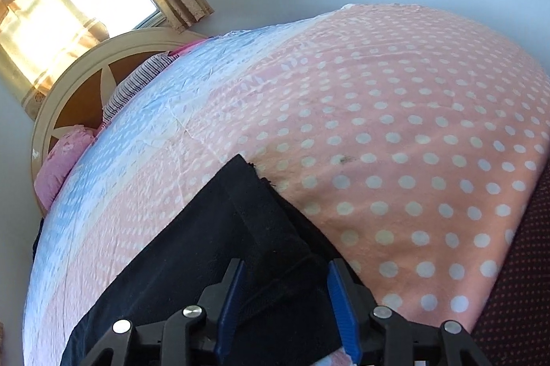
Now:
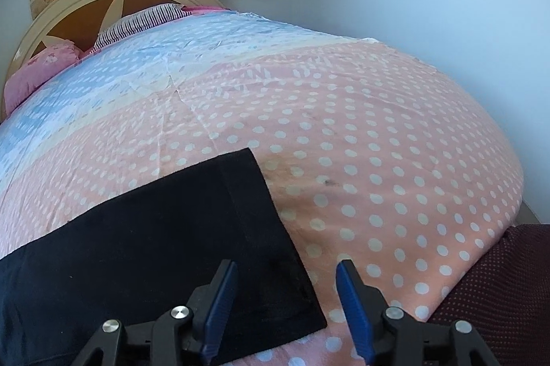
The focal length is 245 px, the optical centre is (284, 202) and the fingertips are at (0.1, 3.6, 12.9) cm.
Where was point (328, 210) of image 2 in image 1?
[352, 189]
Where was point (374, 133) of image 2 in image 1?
[377, 92]
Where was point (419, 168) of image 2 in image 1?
[437, 107]
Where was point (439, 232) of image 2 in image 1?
[482, 169]
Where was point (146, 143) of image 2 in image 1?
[169, 188]
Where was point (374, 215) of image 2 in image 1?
[404, 176]
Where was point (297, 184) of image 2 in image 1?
[312, 174]
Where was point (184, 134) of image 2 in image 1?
[198, 168]
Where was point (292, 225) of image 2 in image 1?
[320, 218]
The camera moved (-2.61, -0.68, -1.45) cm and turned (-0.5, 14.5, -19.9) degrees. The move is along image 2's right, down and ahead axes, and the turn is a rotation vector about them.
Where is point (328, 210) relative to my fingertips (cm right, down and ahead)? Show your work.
In image 1: (352, 189)
Lens distortion: small
With the camera's turn undone = (352, 189) rotated by (0.5, -14.5, 19.9) degrees = (290, 200)
Parallax in x = 290 - 328 = -38 px
Pixels from centre = 290 - 284 = 6 px
Depth = (focal length * move right - pixels from centre * move ahead) / parallax = (245 * (-2.61) - 6 * (-1.45)) / (-38) = (-639.45 - (-8.7)) / (-38) = -630.75 / (-38) = 16.6 cm
Right of the camera = (x - centre x) * depth / focal length = (328 - 284) * 16.6 / 245 = 3.0 cm
Down from the camera = (y - centre y) * depth / focal length = (210 - 202) * 16.6 / 245 = 0.5 cm
From the fingertips = (right, down, depth) - fingertips = (3.0, 0.5, 16.6) - (0.1, 3.6, 12.9) = (2.9, -3.1, 3.7) cm
If I closed now, would that point be between the fingertips? no
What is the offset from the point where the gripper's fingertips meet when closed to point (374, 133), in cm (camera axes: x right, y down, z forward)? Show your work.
In image 1: (377, 92)
Lens distortion: too large to triangulate
Depth by eye ≈ 21.5 cm
Right of the camera ≈ 8.5 cm
Down from the camera ≈ -6.5 cm
From the fingertips = (right, down, depth) - fingertips = (8.5, -6.5, 21.5) - (0.1, 3.6, 12.9) = (8.4, -10.1, 8.6) cm
If I closed now, would that point be between the fingertips? no
